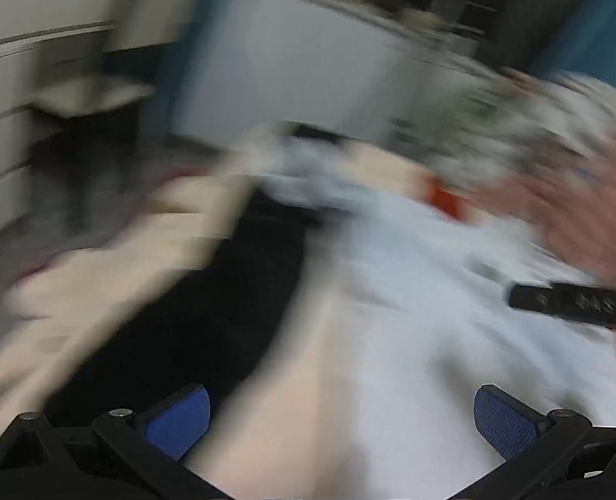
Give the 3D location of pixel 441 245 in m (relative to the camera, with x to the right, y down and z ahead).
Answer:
(0.144, -0.006, 0.437)

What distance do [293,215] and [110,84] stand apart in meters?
1.121

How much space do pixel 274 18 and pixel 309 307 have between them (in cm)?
156.6

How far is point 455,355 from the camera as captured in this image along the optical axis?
33.2cm

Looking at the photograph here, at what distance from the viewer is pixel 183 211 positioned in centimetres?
36.7

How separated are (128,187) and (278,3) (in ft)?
3.062

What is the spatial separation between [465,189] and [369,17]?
0.805 meters

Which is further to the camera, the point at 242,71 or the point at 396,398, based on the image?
the point at 242,71

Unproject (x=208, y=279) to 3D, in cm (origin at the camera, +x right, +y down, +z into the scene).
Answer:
(-6.9, 1.9, 28.3)

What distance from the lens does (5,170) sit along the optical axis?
0.861 meters

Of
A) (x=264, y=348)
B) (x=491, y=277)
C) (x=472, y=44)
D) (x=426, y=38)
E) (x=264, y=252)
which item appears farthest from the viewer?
(x=472, y=44)

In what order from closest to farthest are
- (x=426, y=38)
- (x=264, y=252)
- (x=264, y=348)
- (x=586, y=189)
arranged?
1. (x=264, y=348)
2. (x=264, y=252)
3. (x=586, y=189)
4. (x=426, y=38)

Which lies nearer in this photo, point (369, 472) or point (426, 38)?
point (369, 472)

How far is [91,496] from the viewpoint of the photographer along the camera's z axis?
5.5cm

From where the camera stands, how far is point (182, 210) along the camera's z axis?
0.367 m

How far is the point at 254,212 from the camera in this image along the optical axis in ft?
1.177

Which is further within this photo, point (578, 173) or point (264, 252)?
point (578, 173)

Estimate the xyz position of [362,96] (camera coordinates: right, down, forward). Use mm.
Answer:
(203, -610, 1566)

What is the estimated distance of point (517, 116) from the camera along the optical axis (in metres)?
1.114

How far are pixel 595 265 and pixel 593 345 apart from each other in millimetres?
694

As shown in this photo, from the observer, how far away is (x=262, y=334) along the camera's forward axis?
276 millimetres

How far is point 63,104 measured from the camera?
981 millimetres

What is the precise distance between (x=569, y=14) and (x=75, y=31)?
5.844ft
